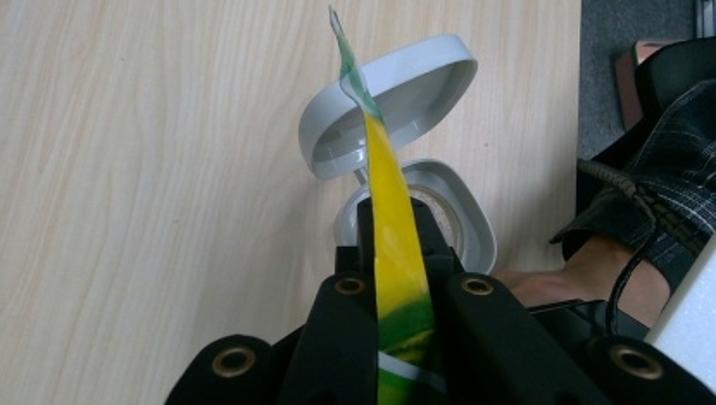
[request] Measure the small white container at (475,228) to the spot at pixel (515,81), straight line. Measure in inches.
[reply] About 7.6 inches
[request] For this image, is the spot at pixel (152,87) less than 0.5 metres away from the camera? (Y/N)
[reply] Y
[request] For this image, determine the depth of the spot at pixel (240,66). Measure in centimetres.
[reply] About 30.4 centimetres
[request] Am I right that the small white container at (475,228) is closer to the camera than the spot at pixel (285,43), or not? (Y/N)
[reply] Y
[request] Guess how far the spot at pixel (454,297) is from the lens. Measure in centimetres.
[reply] About 6.9 centimetres
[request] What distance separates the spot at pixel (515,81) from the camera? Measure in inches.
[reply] About 13.0 inches
